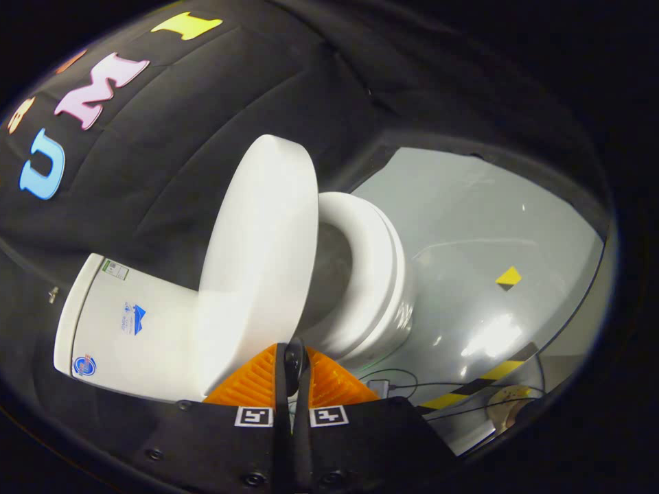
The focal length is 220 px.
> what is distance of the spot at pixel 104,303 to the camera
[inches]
about 10.1 in
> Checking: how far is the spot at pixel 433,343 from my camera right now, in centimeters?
about 39.6 cm
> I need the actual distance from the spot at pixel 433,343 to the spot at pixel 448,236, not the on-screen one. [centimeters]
about 28.9 cm
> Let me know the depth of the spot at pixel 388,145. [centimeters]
about 86.0 cm
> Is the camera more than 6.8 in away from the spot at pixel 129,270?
yes
